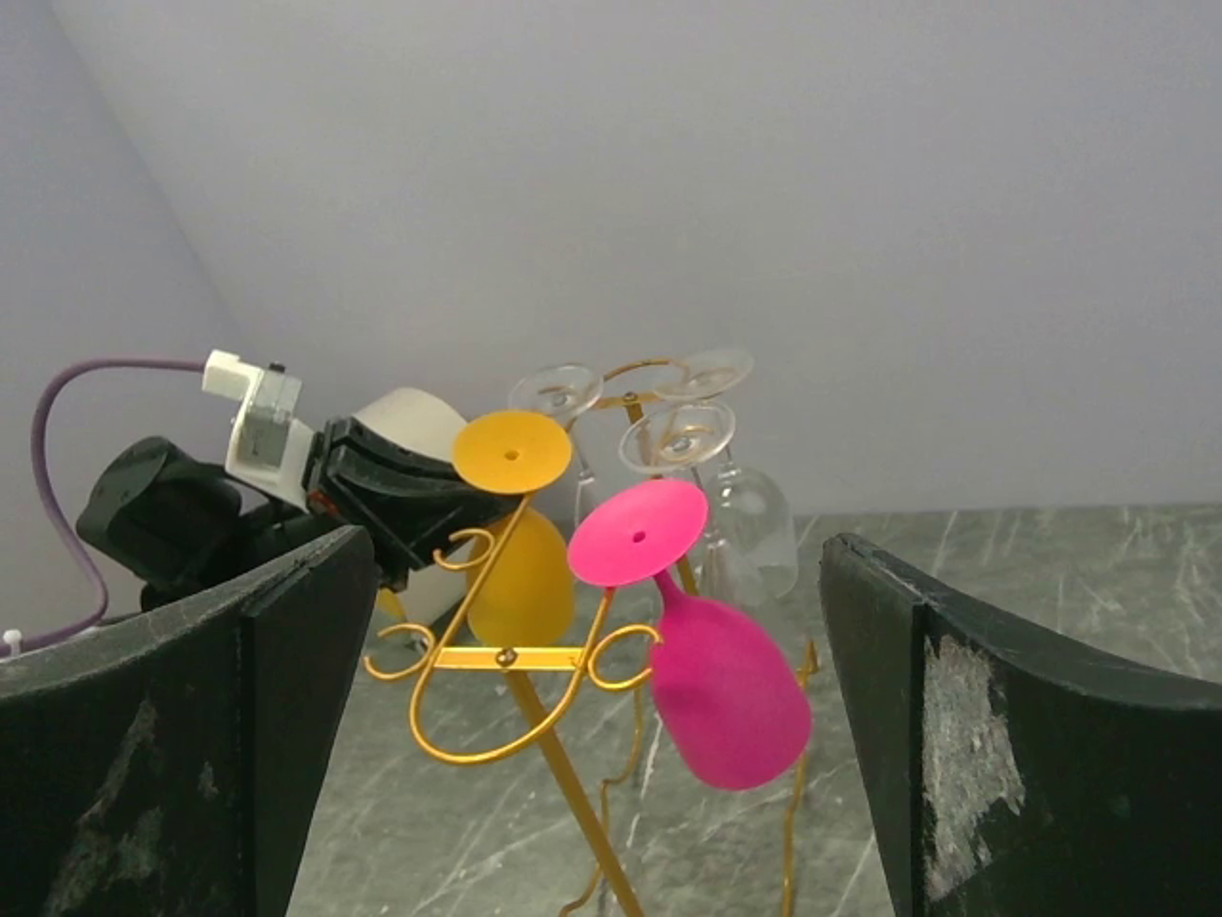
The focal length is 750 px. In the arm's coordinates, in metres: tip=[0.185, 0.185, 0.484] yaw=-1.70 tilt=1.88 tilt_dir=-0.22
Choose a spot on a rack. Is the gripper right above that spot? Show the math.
Rack: at (497, 660)
Going straight down, the gripper lands: below the picture
Error right in the picture: about -0.098 m
Error up in the picture: about 0.119 m
Picture right, in the arm's axes = (cos(yaw), sin(yaw)) = (cos(-1.70), sin(-1.70)) = (-0.129, -0.992)
Picture up, in the arm's axes = (-sin(yaw), cos(yaw)) = (0.992, -0.129)
Move = error right * picture right + error up * picture up = -0.098 * (-0.129, -0.992) + 0.119 * (0.992, -0.129) = (0.131, 0.082) m
New position = tip + move = (0.185, 0.185) + (0.131, 0.082) = (0.316, 0.267) m
Length of the move = sqrt(0.131^2 + 0.082^2) = 0.155 m
Lined up (within 0.02 m)? 0.155 >= 0.02, so no
